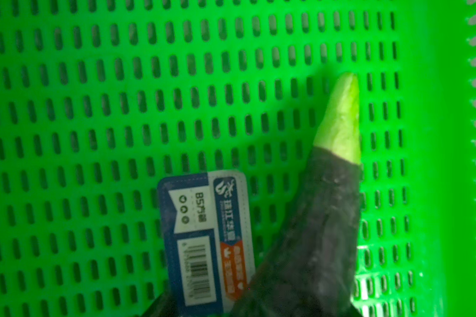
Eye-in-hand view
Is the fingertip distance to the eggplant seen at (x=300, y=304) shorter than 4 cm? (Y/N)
Y.
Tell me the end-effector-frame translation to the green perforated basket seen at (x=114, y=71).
Left 6.4 cm, up 7.6 cm and forward 5.2 cm.
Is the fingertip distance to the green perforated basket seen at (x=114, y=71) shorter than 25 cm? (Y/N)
Y.
